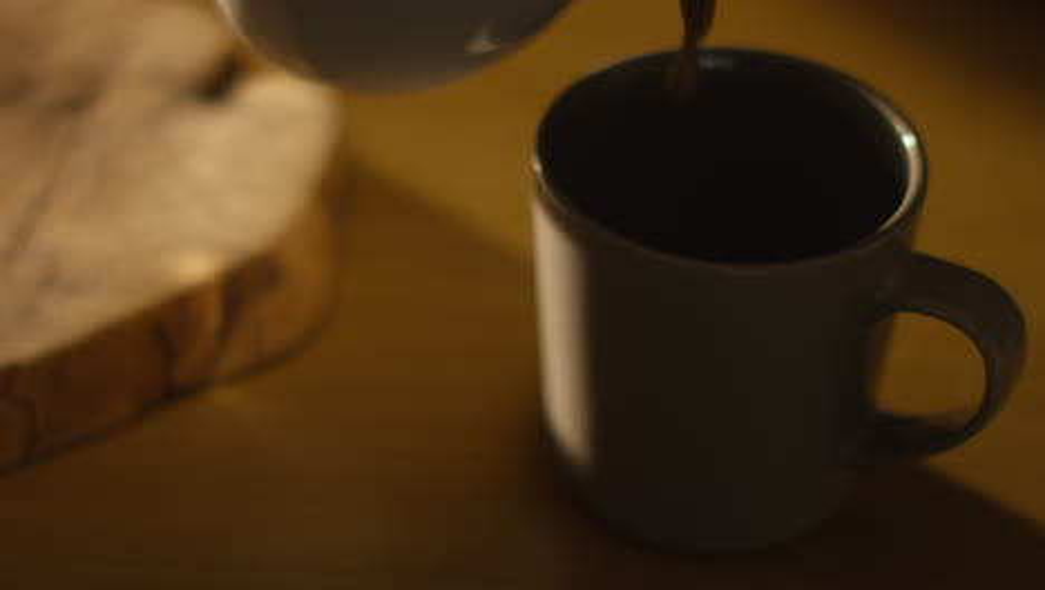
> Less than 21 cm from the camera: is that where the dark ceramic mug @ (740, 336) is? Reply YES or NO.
NO.
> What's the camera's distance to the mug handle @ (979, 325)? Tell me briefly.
Estimated at 42.4 cm.
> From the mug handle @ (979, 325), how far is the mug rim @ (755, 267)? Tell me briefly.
Roughly 5.2 cm.
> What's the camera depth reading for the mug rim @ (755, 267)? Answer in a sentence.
It's 41.1 cm away.
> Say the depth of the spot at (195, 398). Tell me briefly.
Roughly 51.1 cm from the viewpoint.
